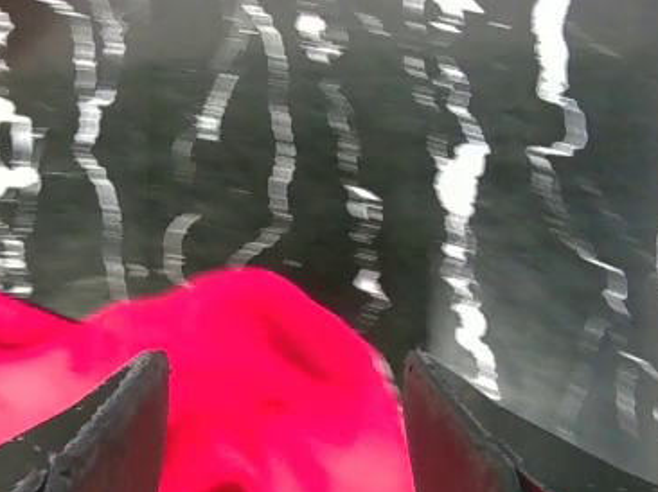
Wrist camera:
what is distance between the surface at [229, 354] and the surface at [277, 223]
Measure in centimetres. 6.0 centimetres.
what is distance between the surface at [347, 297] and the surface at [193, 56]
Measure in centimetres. 11.4 centimetres.
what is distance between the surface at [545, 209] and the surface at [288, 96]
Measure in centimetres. 10.9 centimetres.
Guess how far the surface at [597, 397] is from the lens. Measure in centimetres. 27.1 centimetres.
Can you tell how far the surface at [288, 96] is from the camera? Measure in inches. 11.0 inches.
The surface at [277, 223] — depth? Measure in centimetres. 27.7 centimetres.
